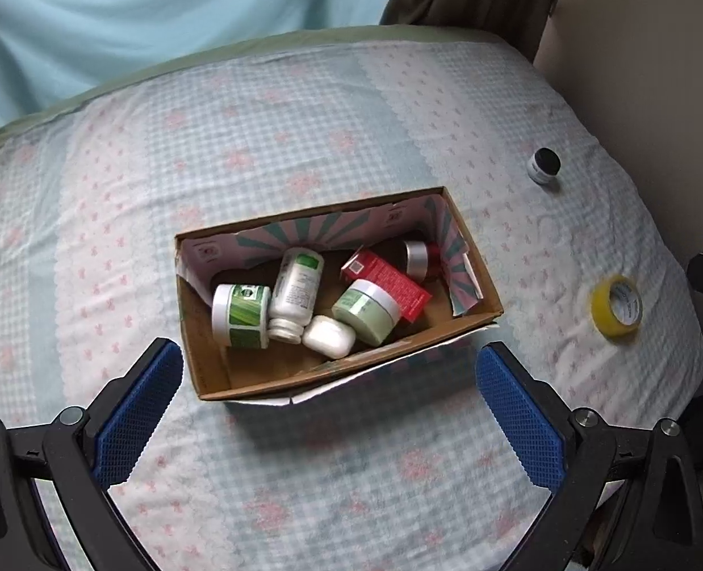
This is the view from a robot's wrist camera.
What's the depth of the spot at pixel (192, 408) in this frame?
367 millimetres
From where this photo was taken, how far away is the spot at pixel (576, 403)?
408 millimetres
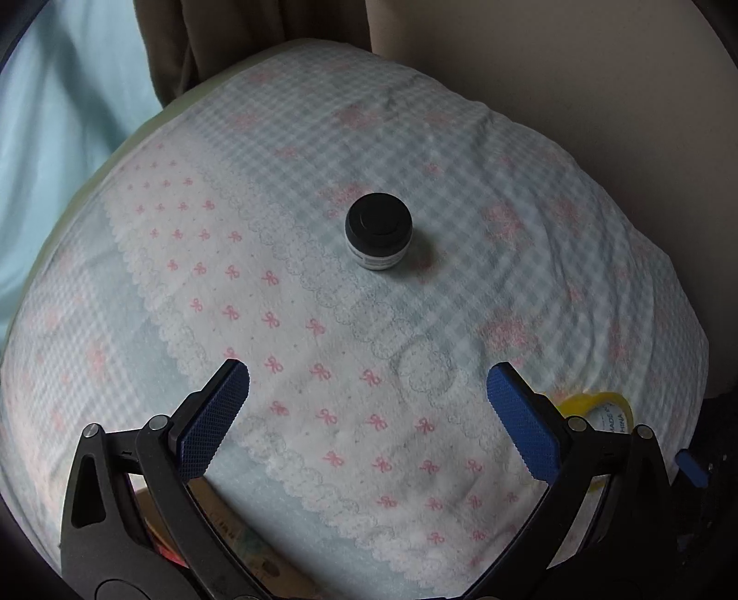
What's the depth of the spot at pixel (320, 251) in this frame?
247 millimetres
From where this photo was taken, how far away is the spot at pixel (193, 265)?
243 millimetres
